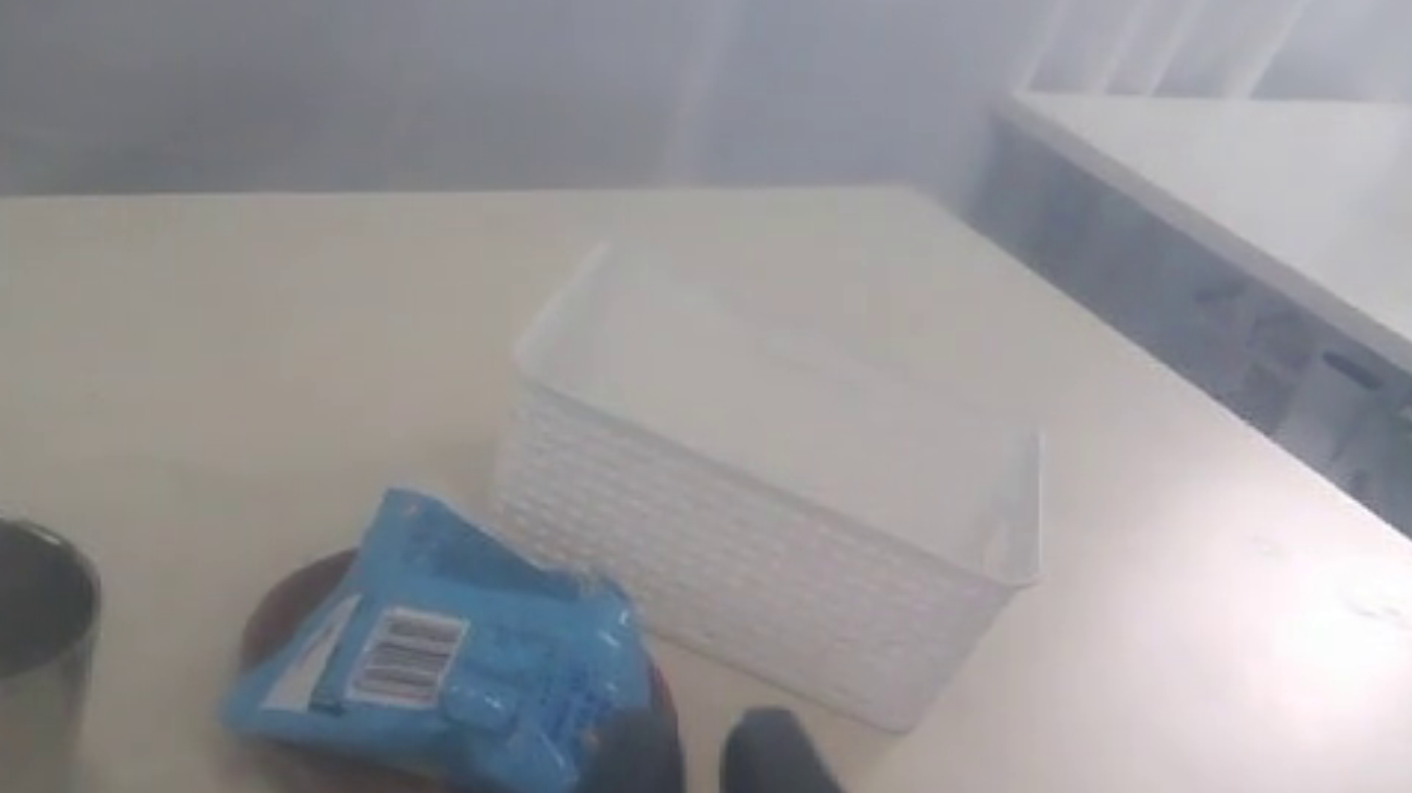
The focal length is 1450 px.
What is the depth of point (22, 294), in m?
0.652
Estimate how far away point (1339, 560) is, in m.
0.841
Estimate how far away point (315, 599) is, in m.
0.512
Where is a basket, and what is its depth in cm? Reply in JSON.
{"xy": [800, 513], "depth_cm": 53.6}
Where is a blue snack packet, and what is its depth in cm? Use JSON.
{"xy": [460, 661], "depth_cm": 45.1}
